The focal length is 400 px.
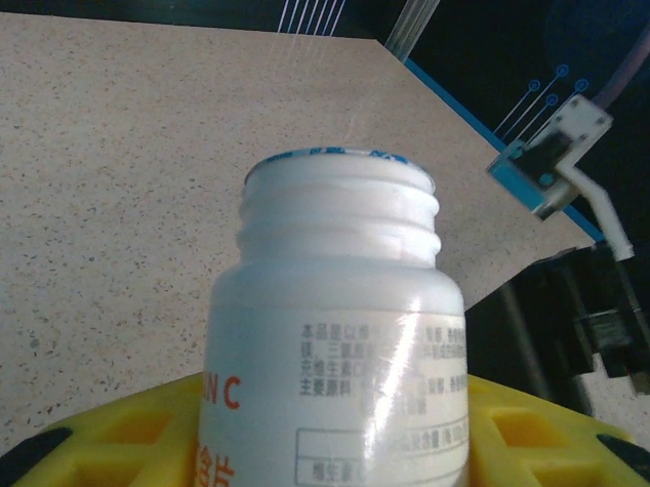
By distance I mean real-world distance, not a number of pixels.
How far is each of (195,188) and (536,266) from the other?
0.27 metres

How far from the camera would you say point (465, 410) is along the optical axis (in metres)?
0.07

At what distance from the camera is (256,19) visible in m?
0.56

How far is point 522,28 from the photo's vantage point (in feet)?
2.05

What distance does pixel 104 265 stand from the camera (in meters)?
0.26

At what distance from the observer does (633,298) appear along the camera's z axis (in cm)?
15.6

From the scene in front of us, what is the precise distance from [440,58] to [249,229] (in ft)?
2.58

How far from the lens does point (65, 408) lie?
0.21 meters

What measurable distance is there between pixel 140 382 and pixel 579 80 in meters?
0.69

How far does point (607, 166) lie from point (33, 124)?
713 mm

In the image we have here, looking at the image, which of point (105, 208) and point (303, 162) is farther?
point (105, 208)

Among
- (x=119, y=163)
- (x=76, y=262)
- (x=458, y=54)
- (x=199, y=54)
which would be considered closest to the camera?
(x=76, y=262)

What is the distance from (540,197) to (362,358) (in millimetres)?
174

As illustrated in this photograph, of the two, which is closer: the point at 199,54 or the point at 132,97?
the point at 132,97

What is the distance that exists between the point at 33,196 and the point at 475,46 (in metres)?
0.69

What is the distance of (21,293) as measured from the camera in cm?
23.3

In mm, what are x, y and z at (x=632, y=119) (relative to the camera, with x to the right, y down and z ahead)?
(433, -175, 558)

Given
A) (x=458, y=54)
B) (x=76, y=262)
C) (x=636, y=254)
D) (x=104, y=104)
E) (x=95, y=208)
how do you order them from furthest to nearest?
(x=458, y=54) → (x=104, y=104) → (x=95, y=208) → (x=76, y=262) → (x=636, y=254)

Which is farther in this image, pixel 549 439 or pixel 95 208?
pixel 95 208

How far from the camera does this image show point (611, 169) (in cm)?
59.1

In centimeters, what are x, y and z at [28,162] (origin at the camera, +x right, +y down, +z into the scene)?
(-21.9, -6.0, 29.0)

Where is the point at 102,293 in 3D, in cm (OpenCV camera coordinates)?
(-14.2, 3.2, 25.2)

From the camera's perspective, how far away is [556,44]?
1.966 feet
